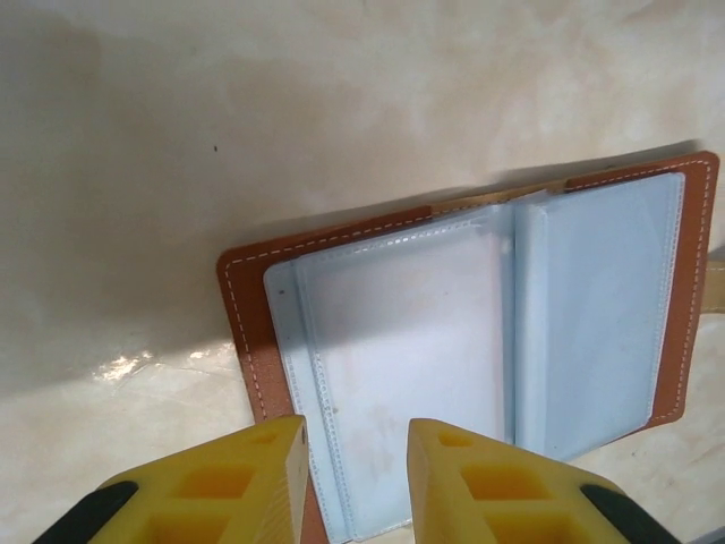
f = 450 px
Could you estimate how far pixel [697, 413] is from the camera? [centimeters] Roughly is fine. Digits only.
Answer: 19
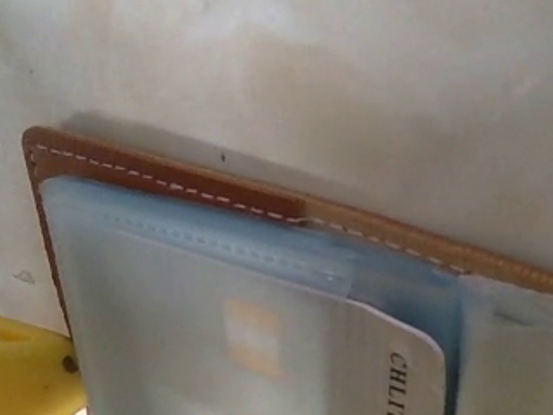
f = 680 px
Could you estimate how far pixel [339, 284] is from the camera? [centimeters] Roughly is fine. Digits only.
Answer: 8
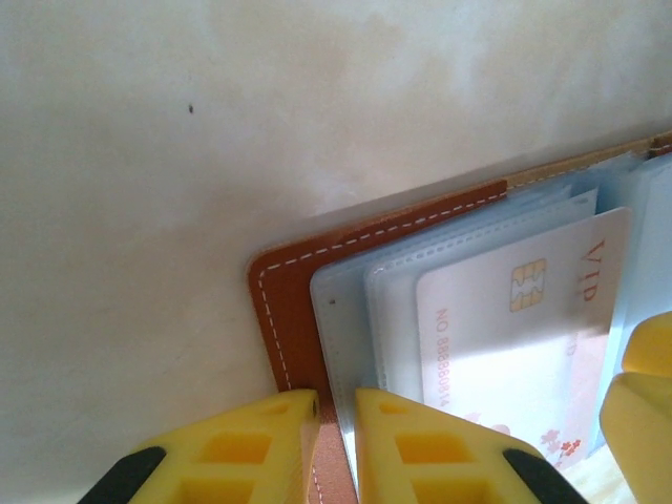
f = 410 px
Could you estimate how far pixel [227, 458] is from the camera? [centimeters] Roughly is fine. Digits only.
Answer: 7
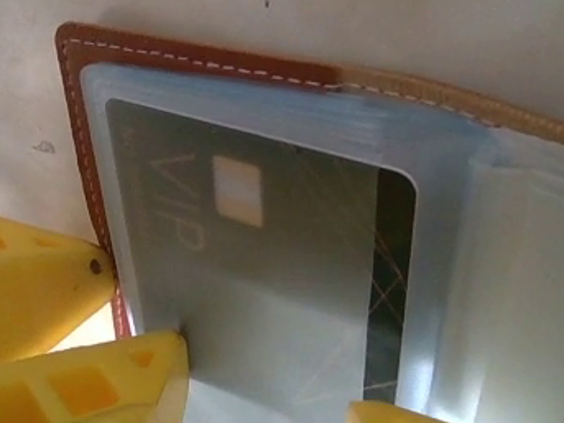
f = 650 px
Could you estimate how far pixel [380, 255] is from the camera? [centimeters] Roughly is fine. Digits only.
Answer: 9
